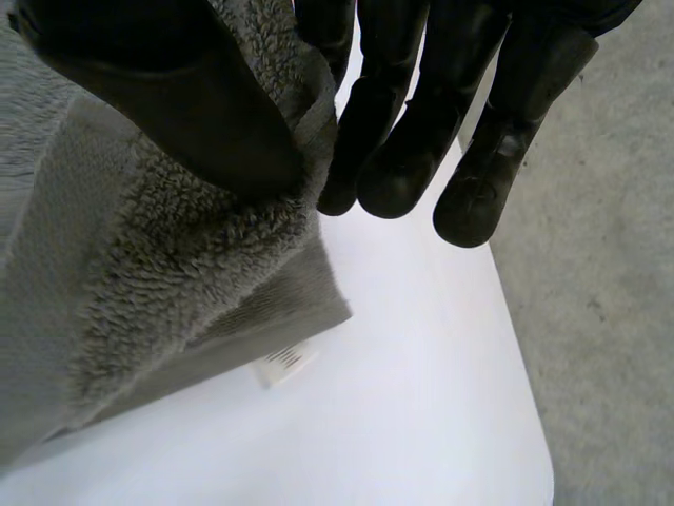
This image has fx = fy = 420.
Distance of the spot at 642,148 from the lens, in inches? Number only.
=> 18.6
Measure the spot at 409,448 to the spot at 658,354, straight line. Give it in inches. Number only.
=> 13.7
Which has the lower depth value, the spot at 409,448 or the spot at 433,384?
=> spot at 409,448
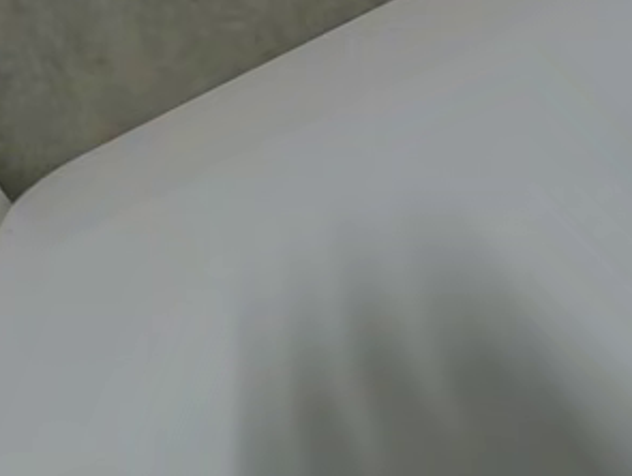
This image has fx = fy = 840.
Distance of the spot at 337,151 from the lens, in inches? Number only.
=> 17.7
Measure the spot at 146,43 to the spot at 22,442, straight line. Give it in inches. Number only.
=> 13.7
Which has the lower depth value, the spot at 330,303 or the spot at 86,172?
=> spot at 330,303
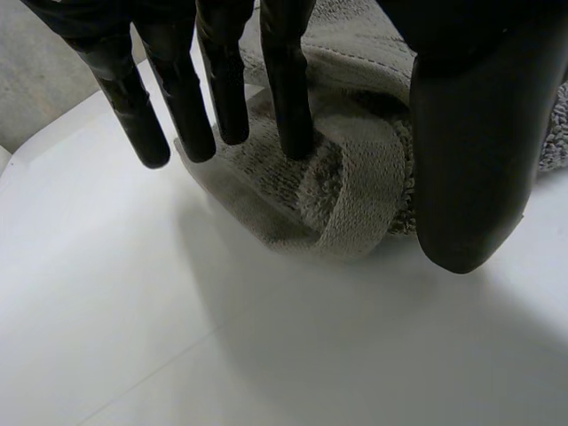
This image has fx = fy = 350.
Distance of the spot at 100,178 from the lens, in inches? Number only.
=> 11.4
Measure the spot at 12,197 to the spot at 46,367, straight line. Give it in inches. Number only.
=> 11.4
Which has the lower depth value, the spot at 77,65 or the spot at 26,236?
=> spot at 26,236
